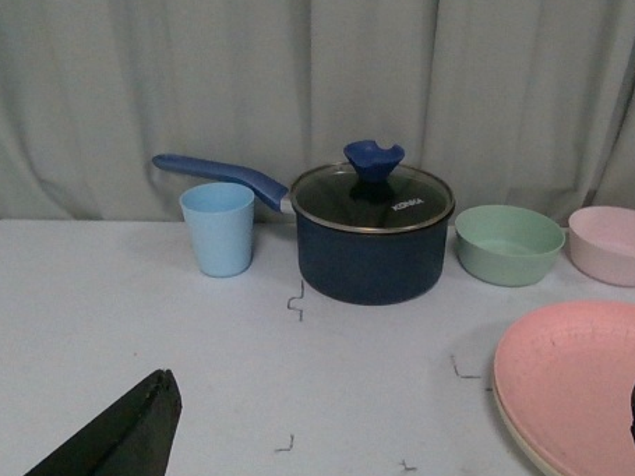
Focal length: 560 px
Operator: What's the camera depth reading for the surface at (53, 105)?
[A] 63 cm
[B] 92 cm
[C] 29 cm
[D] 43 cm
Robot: [A]
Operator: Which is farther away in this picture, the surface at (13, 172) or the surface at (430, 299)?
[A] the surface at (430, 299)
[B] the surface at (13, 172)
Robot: [B]
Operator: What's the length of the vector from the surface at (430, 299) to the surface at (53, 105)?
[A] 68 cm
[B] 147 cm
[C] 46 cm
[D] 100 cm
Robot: [C]
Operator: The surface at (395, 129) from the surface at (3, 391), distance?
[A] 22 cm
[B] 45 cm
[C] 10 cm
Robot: [B]
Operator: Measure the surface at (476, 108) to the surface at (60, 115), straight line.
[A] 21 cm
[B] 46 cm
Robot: [B]
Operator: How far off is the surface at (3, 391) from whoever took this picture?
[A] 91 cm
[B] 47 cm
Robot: [B]
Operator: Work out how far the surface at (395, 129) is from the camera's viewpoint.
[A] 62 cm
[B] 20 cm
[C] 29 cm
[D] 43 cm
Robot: [A]
